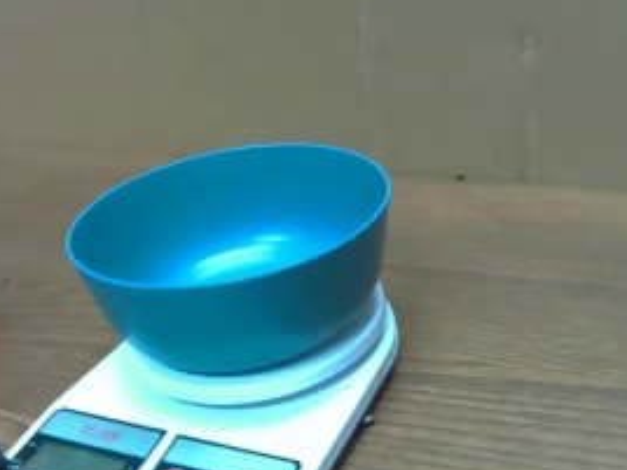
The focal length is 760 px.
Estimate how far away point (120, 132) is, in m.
0.820
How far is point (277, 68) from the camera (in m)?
0.705
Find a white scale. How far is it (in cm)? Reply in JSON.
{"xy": [176, 461], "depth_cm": 34.6}
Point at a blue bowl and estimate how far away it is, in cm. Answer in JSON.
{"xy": [223, 249], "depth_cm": 47.0}
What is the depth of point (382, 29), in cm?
64.7
